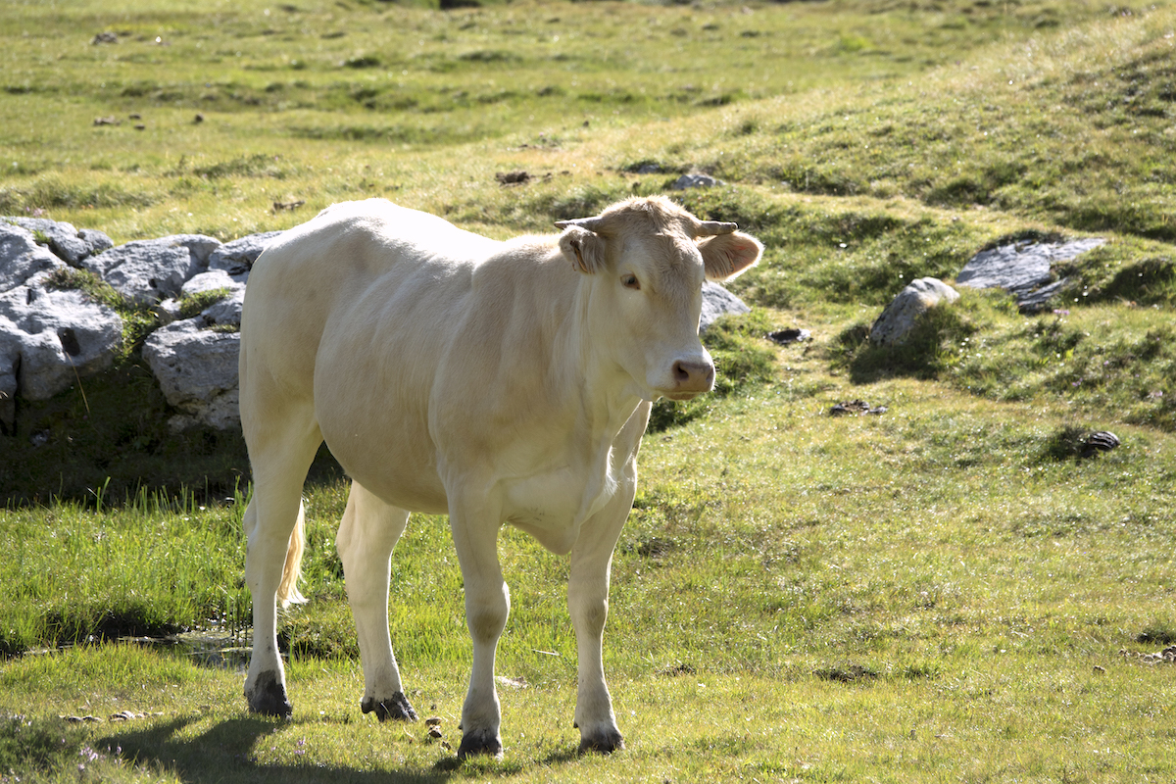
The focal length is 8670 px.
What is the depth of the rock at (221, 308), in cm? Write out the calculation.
Edge pixels: (200, 313), (241, 313)
Real span ≈ 14.5 cm
Apparent span = 241 - 200 = 41 px
Distance = focal length × real span / apparent span = 8670 × 14.5 / 41 = 3066.2 cm
